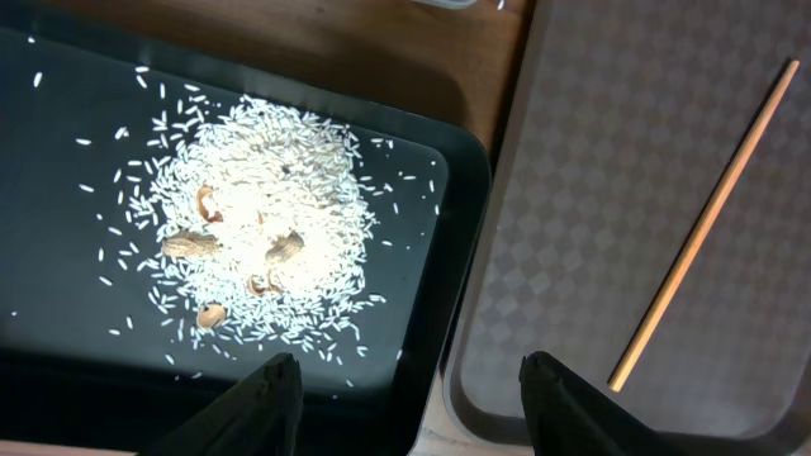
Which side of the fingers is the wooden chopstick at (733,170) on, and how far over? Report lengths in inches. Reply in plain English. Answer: The horizontal offset in the image from the tool tip to the wooden chopstick at (733,170) is 8.3 in right.
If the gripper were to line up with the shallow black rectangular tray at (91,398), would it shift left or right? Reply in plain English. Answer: In this image, the shallow black rectangular tray at (91,398) sits on the gripper's left.
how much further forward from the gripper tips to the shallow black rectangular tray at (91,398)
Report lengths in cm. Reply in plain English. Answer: The approach-axis offset between the TCP and the shallow black rectangular tray at (91,398) is 8.0 cm.
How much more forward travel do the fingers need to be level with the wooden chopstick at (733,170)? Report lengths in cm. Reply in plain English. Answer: Looking down the gripper's axis, the fingertips are behind the wooden chopstick at (733,170) by 18.5 cm.
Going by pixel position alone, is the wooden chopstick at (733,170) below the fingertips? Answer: No.
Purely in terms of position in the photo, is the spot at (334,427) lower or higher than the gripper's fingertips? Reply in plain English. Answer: In the photo, the spot at (334,427) appears lower than the gripper's fingertips.
